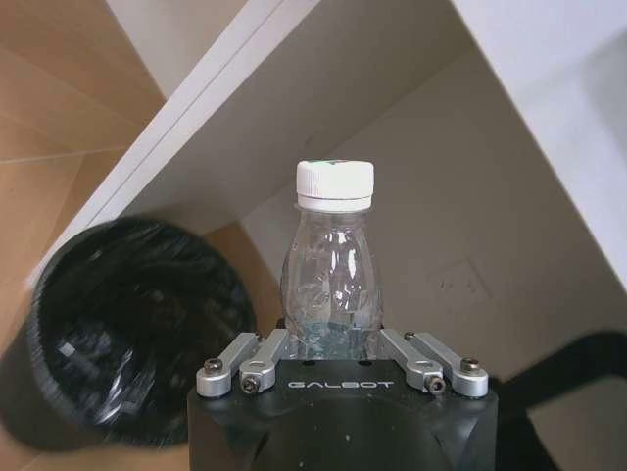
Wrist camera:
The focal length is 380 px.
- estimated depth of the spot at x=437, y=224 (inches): 27.9
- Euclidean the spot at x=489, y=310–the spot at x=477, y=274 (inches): 2.8
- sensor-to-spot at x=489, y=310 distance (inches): 27.8
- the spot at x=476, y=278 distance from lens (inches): 27.8
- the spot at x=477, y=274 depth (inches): 27.6
